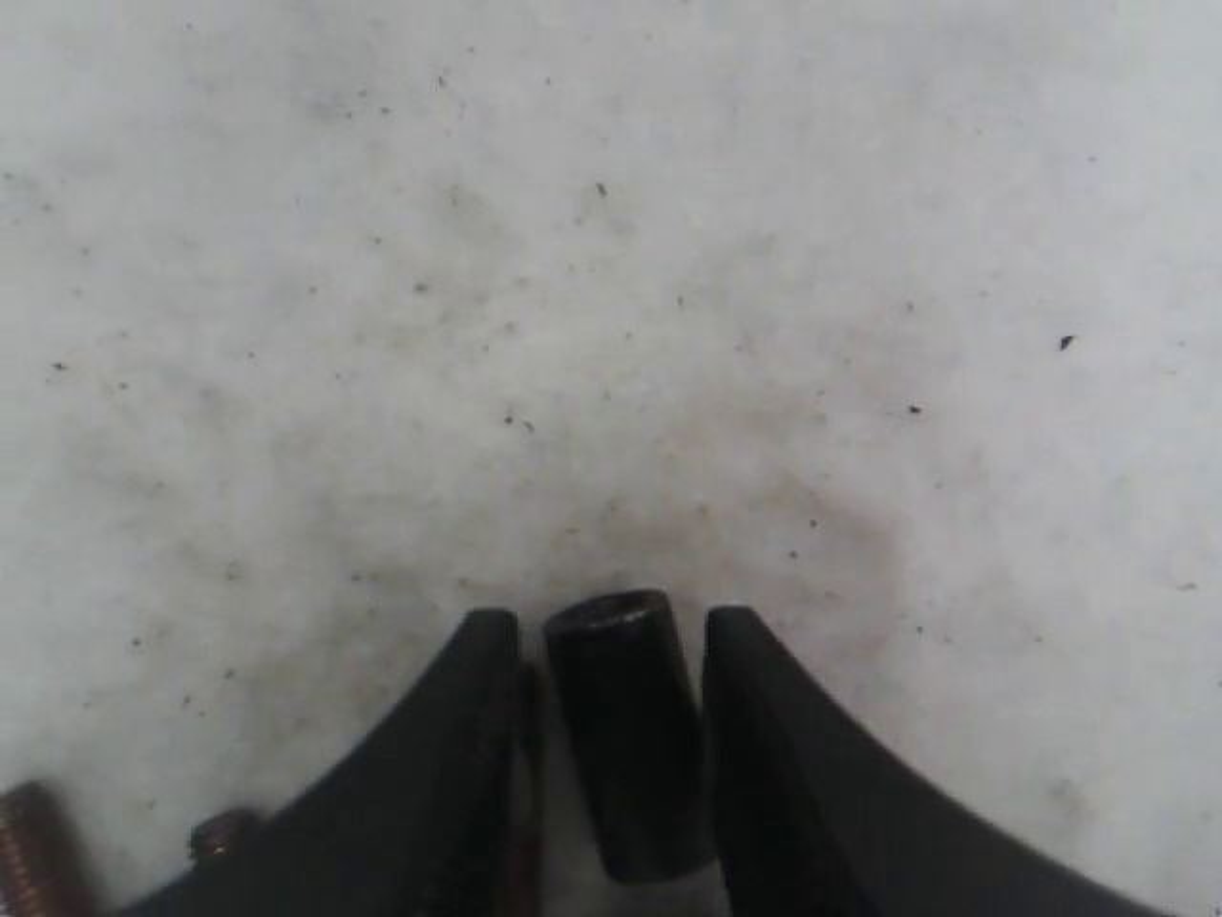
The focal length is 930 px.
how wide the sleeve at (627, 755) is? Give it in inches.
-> 0.6 in.
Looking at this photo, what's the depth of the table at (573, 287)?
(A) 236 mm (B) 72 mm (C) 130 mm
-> C
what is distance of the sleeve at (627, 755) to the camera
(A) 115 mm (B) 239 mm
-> A
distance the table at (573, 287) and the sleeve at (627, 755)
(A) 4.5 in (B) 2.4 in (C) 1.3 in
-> B
